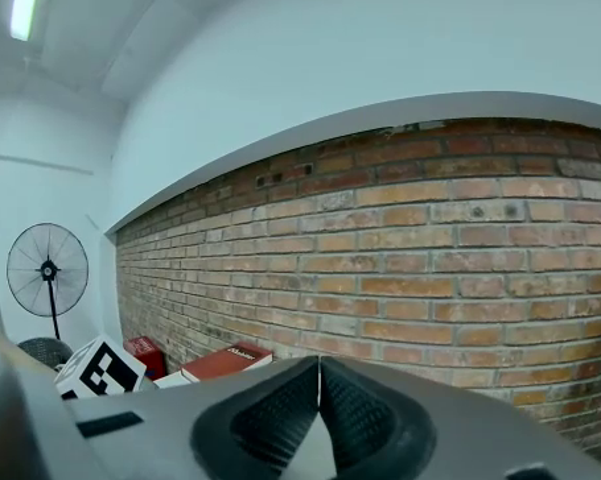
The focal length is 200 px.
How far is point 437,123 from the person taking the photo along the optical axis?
1.336 ft

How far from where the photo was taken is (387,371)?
3.19 inches

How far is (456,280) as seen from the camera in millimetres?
365

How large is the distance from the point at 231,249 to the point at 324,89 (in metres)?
0.60

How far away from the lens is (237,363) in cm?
53.0

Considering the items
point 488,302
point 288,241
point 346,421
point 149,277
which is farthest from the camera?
point 149,277

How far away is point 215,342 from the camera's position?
30.20 inches

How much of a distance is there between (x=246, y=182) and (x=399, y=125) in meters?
0.55

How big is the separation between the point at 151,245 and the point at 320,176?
1242mm

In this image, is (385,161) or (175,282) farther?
(175,282)

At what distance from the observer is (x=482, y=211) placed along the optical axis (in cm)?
34.5

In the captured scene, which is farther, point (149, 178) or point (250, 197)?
point (149, 178)

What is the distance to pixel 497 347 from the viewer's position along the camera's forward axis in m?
0.29

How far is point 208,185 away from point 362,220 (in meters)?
0.72

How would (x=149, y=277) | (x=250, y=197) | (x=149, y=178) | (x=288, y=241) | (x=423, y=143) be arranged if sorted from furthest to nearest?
(x=149, y=277) > (x=149, y=178) > (x=250, y=197) > (x=288, y=241) > (x=423, y=143)

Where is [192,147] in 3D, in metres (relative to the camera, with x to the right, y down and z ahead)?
(-0.430, -0.367, 0.718)

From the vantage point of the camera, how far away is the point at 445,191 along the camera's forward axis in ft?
1.29

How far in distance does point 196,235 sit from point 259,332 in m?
0.54

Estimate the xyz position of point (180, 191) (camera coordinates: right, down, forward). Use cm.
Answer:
(-57.6, -23.4, 89.2)

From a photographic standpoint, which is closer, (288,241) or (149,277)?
(288,241)

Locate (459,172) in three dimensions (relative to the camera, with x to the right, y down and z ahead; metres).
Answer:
(0.371, -0.170, 0.379)

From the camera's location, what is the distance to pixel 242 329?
0.69 m

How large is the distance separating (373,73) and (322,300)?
58.3cm
